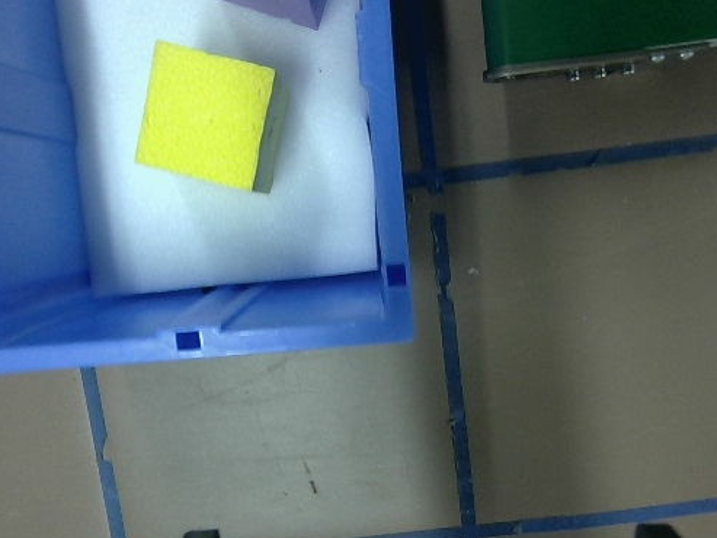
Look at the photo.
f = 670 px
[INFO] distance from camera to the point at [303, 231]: 16.0in
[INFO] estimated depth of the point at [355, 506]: 18.0in
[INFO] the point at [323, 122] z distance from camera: 15.7in
